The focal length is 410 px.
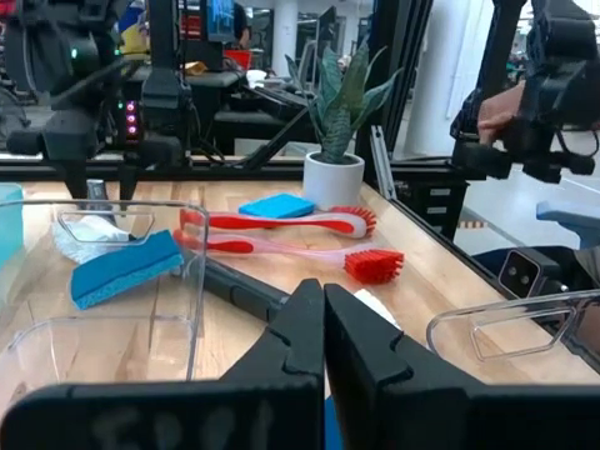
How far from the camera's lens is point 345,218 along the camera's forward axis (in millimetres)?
589

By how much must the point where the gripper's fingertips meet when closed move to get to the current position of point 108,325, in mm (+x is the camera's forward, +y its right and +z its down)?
(253, -183, 71)

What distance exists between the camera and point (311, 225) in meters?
0.581

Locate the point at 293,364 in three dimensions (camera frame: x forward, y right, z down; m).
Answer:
(0.063, -0.001, 0.022)

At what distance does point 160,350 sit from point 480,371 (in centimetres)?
26.9

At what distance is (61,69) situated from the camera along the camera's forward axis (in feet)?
1.214

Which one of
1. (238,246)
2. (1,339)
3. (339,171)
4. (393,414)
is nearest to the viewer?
(393,414)

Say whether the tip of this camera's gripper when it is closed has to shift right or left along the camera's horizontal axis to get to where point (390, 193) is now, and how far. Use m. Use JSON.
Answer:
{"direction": "right", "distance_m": 0.161}

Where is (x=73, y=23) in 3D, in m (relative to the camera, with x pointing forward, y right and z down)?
(0.365, -0.208, -0.185)

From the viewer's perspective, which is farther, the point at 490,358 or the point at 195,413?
the point at 490,358

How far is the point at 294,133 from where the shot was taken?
823 mm

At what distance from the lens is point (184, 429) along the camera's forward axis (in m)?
0.036

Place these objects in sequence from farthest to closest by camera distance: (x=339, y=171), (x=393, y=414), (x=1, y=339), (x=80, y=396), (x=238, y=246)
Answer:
(x=339, y=171) → (x=238, y=246) → (x=1, y=339) → (x=393, y=414) → (x=80, y=396)

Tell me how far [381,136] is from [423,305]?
48.2cm

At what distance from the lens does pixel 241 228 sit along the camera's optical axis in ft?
1.838

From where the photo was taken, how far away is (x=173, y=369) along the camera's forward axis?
322 mm

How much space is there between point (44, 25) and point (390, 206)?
527 mm

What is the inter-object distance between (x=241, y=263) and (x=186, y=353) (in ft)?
0.532

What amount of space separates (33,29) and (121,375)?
0.999 ft

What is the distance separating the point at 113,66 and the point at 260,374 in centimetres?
44.7

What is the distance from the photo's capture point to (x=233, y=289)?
0.394 metres

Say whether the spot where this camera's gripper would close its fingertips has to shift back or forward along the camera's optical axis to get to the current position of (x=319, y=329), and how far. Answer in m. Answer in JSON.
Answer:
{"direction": "back", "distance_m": 0.033}

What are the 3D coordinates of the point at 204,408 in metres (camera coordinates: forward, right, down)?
(0.035, -0.009, 0.016)

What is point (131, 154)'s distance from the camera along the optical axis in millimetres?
476

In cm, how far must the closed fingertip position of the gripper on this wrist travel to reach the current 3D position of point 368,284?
36.3

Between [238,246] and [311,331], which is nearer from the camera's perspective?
[311,331]

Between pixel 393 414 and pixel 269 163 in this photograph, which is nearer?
pixel 393 414
